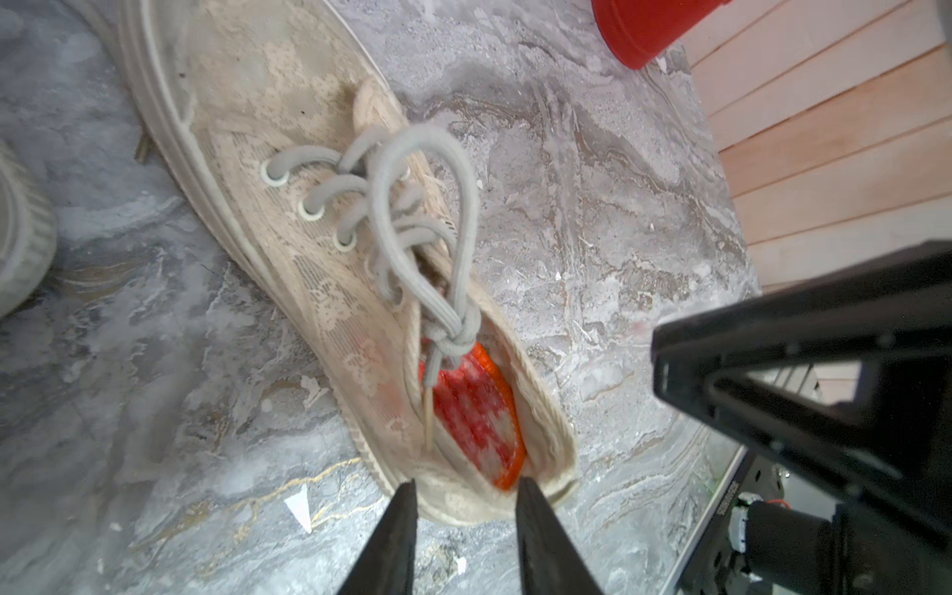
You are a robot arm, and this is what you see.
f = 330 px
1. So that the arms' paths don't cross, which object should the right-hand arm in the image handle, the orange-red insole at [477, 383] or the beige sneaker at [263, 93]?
the orange-red insole
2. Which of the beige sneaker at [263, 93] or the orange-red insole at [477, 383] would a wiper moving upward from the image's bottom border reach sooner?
the orange-red insole
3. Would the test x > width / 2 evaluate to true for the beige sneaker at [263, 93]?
no
